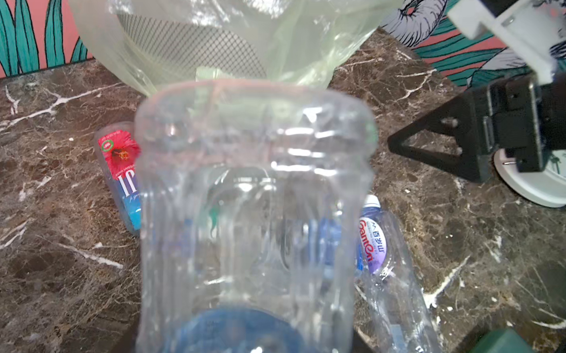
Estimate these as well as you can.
Taking depth into account, the spot at x=242, y=62 and the red-flower bottle at x=120, y=175 are 0.214 m apart.
Of the spot at x=532, y=293 and the red-flower bottle at x=120, y=175, the one sitting further away is the spot at x=532, y=293.
Looking through the camera, the spot at x=87, y=206 is about 0.318 m away.
When the spot at x=527, y=236 and the spot at x=540, y=3 are compared by camera distance, the farther is the spot at x=527, y=236.
Looking through the camera, the spot at x=330, y=5 is about 0.160 m away.
The photo places the spot at x=242, y=62 at a depth of 0.165 m.
Measured from the camera, the spot at x=287, y=52 is 0.169 m away.
